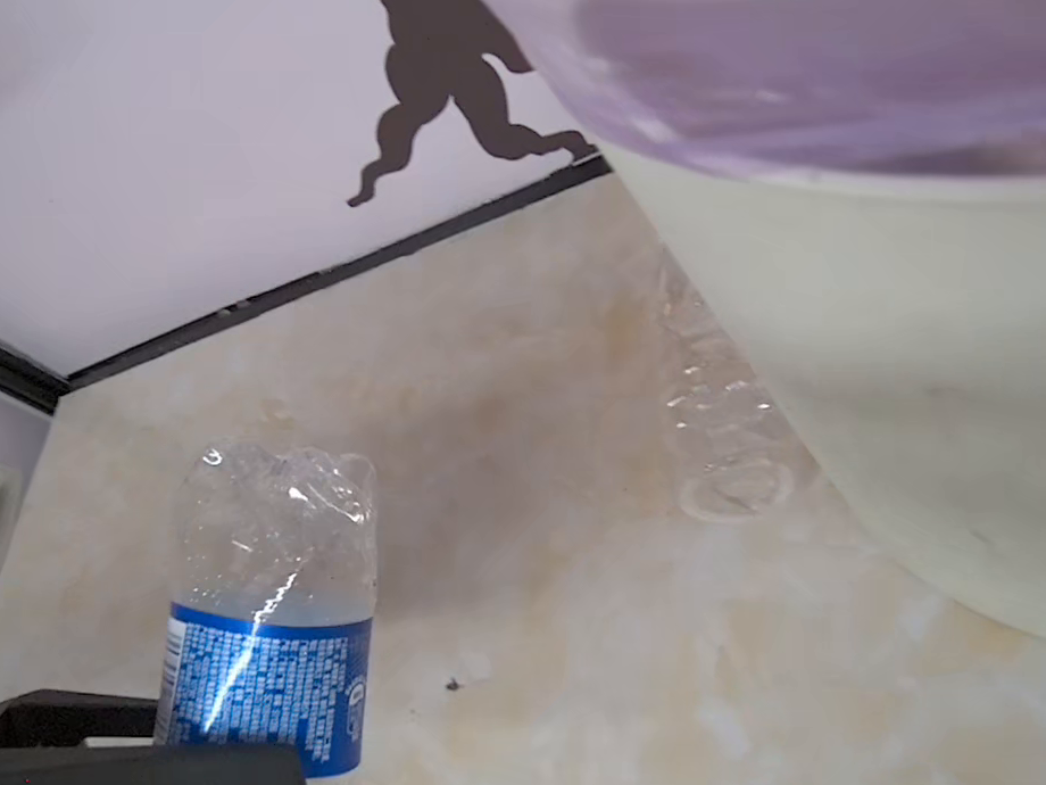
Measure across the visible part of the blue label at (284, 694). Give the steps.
Actual size ≈ 5.3 cm
Opposite edges: (170, 684), (364, 701)
Size in pixels = √((364 − 170)² + (701 − 684)²) = 195 px
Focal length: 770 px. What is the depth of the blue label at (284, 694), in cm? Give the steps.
Depth = focal length × actual size ÷ size in pixels = 770 × 5.3 ÷ 195 = 20.9 cm
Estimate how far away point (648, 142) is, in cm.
11.2
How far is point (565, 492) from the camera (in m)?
0.400
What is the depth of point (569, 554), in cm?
38.4
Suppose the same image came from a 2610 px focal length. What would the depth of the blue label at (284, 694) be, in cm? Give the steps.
Depth = focal length × actual size ÷ size in pixels = 2610 × 5.3 ÷ 195 = 70.9 cm
